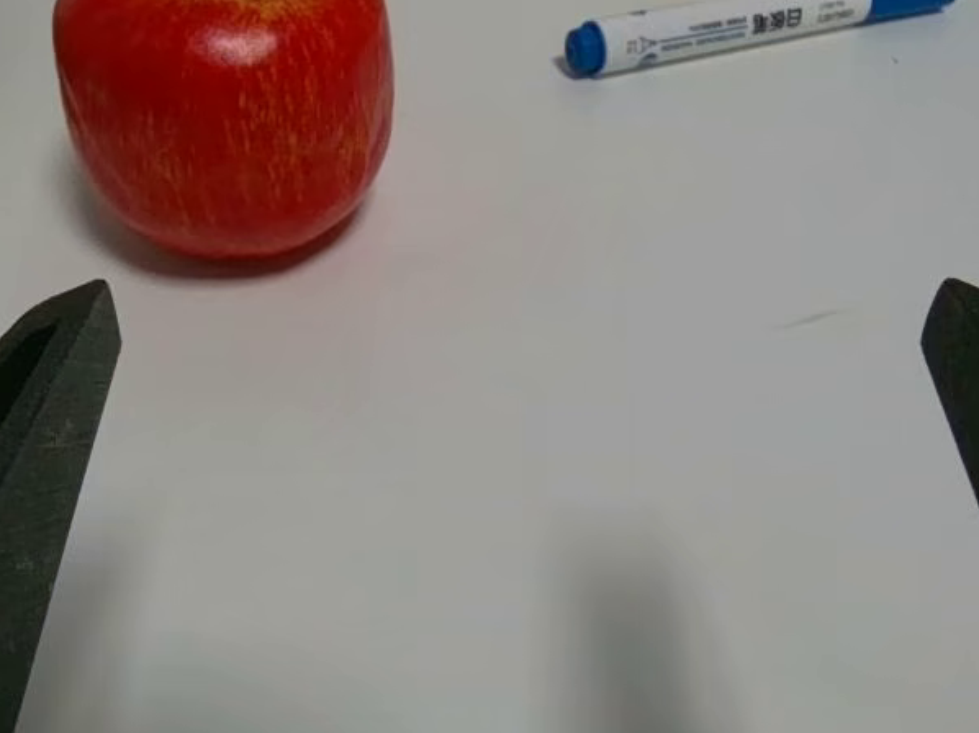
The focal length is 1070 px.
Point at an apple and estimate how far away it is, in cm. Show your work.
Position in the image: (225, 69)
Opposite edges: (61, 86), (392, 86)
Apparent span = 392 − 61 = 331 px
Actual span ≈ 7.3 cm
Depth = focal length × actual span / apparent span = 1070 × 7.3 / 331 = 23.6 cm
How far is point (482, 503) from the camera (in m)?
0.217
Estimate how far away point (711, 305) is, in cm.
26.2
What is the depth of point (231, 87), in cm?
21.7
